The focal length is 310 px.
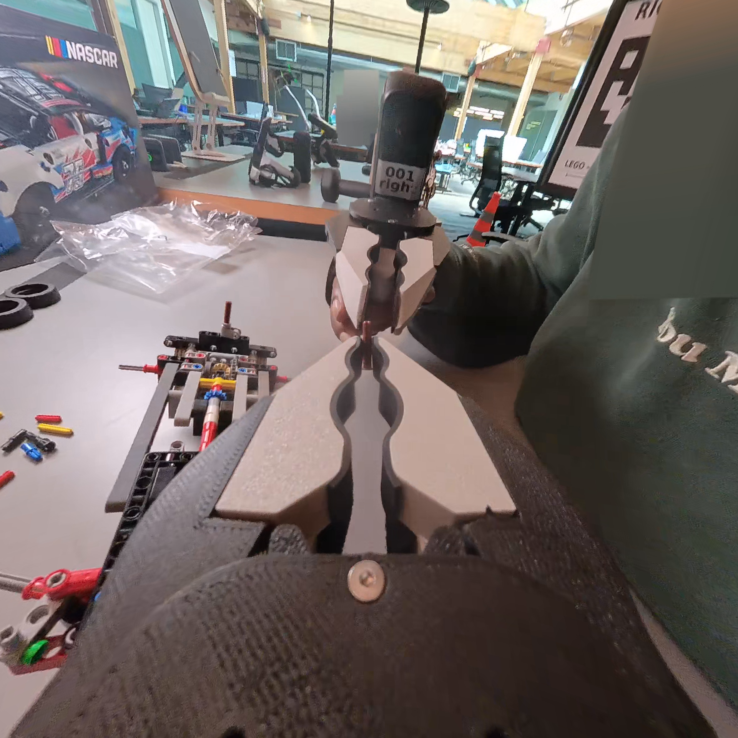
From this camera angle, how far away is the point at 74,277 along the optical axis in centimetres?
41.2

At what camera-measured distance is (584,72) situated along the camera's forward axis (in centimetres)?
57.7

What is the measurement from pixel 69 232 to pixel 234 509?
0.551 metres

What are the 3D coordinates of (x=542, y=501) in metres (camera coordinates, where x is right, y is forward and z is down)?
(0.037, 0.067, 0.029)

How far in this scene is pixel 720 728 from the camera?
0.492 ft

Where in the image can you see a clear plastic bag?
(152, 247)

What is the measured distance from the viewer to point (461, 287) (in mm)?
386

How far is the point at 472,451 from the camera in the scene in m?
0.078

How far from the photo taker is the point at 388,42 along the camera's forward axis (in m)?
4.799

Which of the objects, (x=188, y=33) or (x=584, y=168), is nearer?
(x=584, y=168)

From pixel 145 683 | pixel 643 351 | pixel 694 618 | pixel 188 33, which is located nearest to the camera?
pixel 145 683

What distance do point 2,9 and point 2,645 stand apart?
61.9cm

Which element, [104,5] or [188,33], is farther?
[104,5]

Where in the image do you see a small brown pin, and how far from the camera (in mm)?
(366, 351), 127 mm

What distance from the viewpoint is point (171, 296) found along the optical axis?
0.405 metres

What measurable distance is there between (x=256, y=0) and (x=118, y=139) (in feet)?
23.922

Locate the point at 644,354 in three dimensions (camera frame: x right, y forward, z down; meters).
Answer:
(0.189, 0.213, -0.010)

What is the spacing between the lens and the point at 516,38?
4.805 meters

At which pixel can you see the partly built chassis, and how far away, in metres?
(211,383), 0.227 metres

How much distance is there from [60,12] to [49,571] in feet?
19.699
